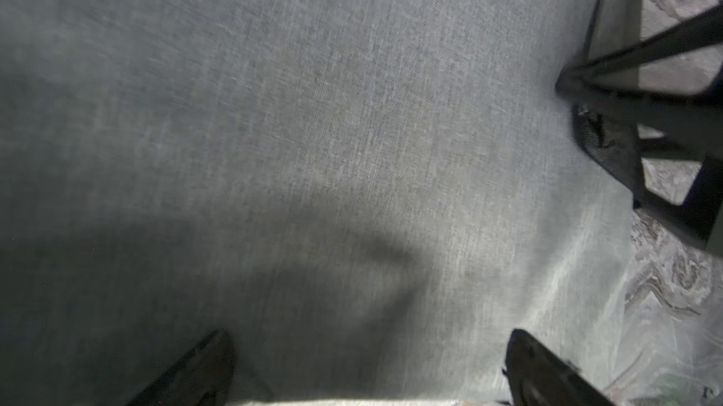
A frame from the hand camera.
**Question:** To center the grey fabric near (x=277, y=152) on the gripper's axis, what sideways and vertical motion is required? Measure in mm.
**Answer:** Go 36mm left and 53mm up.

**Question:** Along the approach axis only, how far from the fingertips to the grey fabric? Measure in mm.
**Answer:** The grey fabric is 40mm ahead.

